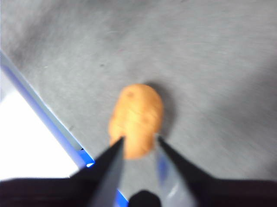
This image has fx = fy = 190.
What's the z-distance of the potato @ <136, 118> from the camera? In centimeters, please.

21.6 cm

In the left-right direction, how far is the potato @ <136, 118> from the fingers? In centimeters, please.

0.6 cm left

